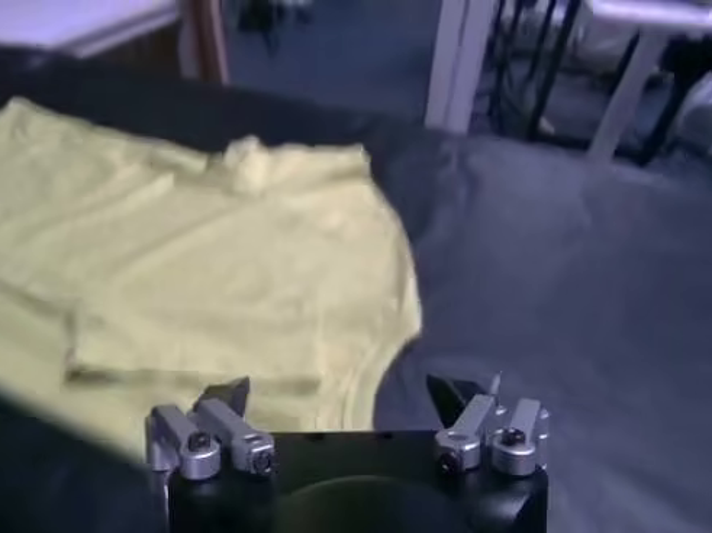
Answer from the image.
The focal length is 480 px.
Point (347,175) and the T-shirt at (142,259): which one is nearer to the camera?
the T-shirt at (142,259)
